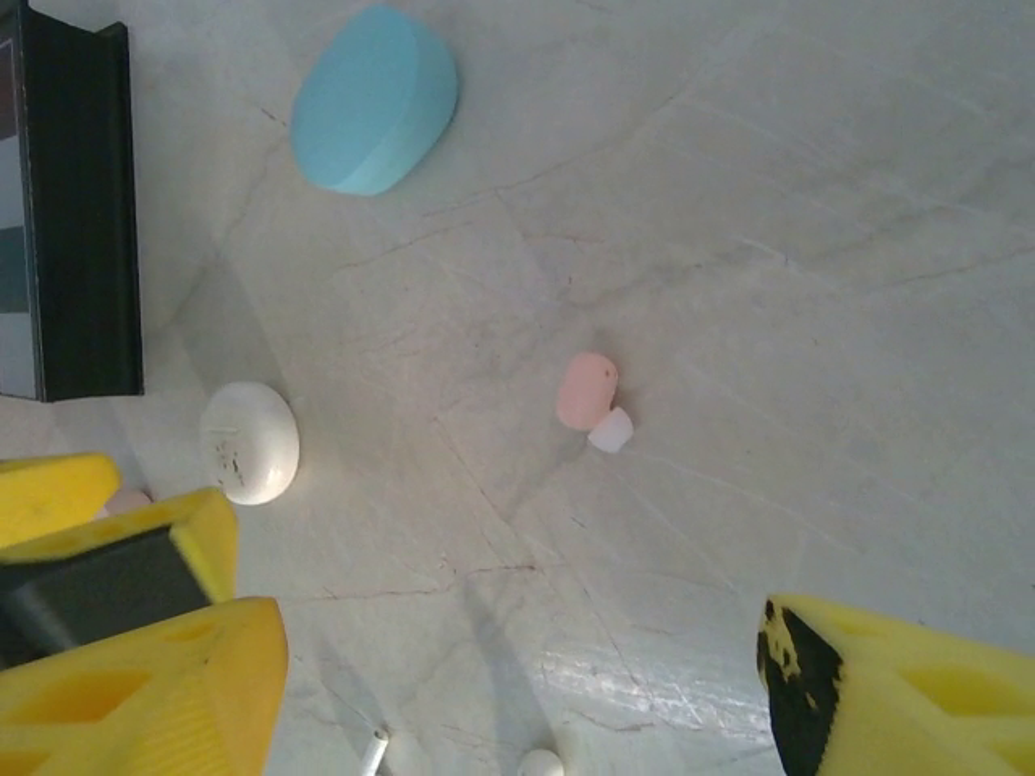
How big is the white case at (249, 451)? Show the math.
True size ≈ 4.8 cm
Edge pixels: (249, 382), (249, 505)
Size in the image = 505 − 382 = 123 px
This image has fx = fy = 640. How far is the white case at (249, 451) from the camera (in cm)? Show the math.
Depth = focal length × true size ÷ size in the image = 640 × 4.8 ÷ 123 = 25.0 cm
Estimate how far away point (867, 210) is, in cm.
14.2
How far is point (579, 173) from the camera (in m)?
0.180
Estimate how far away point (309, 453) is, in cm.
25.2
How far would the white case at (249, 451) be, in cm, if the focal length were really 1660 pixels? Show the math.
Depth = focal length × true size ÷ size in the image = 1660 × 4.8 ÷ 123 = 64.8 cm
